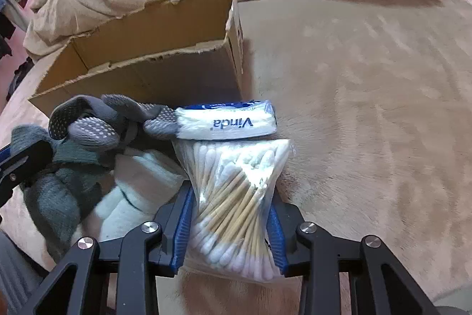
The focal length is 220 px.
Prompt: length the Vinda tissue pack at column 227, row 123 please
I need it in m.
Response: 0.053 m

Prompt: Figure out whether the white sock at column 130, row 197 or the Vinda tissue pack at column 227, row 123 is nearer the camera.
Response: The Vinda tissue pack

